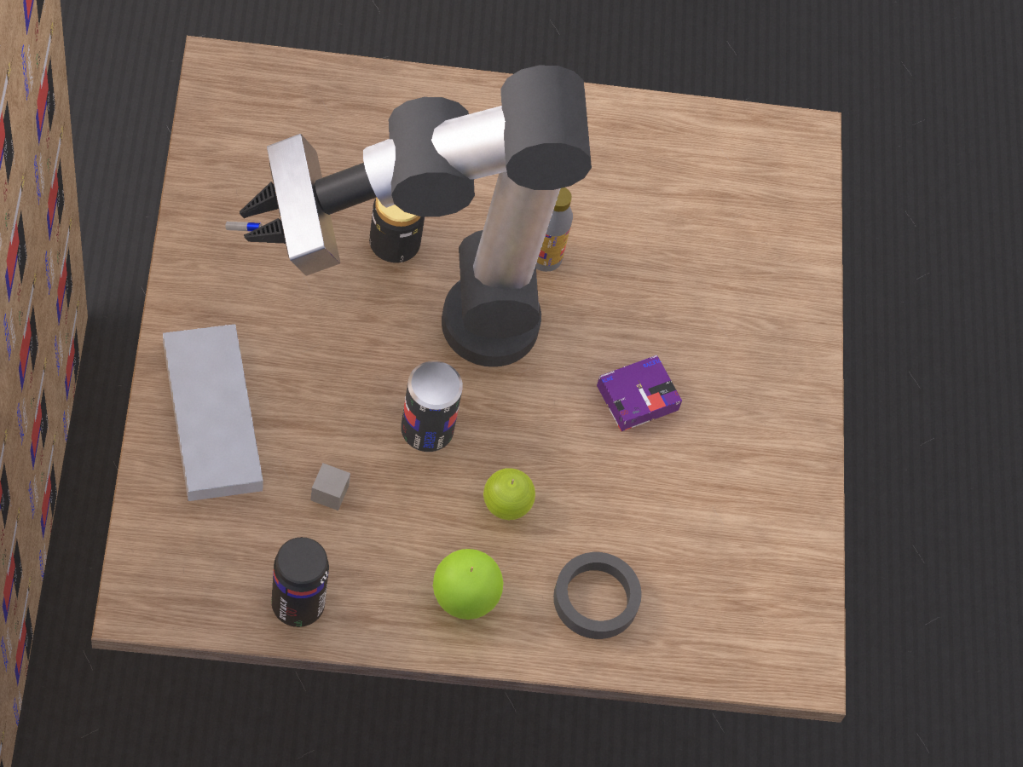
- distance the spot at pixel column 212, row 377 to the jar located at column 395, row 233: 30 centimeters
- the battery located at column 242, row 226 depth value: 277 centimeters
- lens-to-box located at column 212, row 412 distance: 288 centimeters
- the battery located at column 242, row 226 → the can located at column 431, row 406 length: 31 centimeters
- the box located at column 212, row 412 → the spot at pixel column 24, row 666 length: 85 centimeters
- range the spot at pixel column 345, row 186 to the spot at pixel column 1017, row 354: 171 centimeters
- the can located at column 431, row 406 distance from lens: 282 centimeters
- the jar located at column 395, row 233 depth value: 298 centimeters
